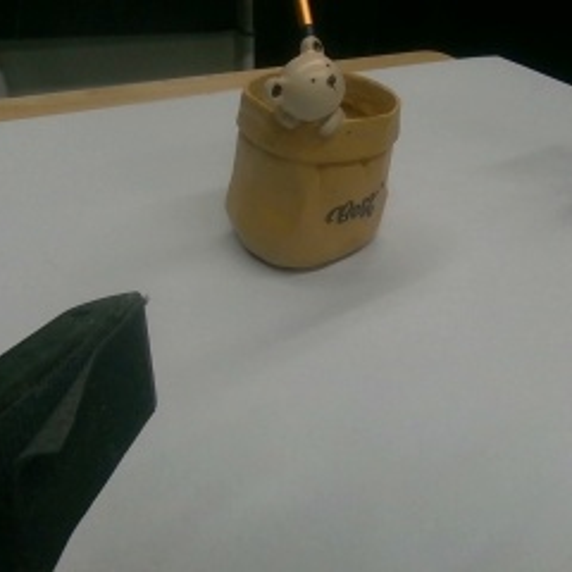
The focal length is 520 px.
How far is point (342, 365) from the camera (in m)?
0.217
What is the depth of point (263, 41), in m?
1.769
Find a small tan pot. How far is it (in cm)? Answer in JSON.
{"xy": [308, 179], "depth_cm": 23.0}
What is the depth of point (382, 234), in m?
0.298
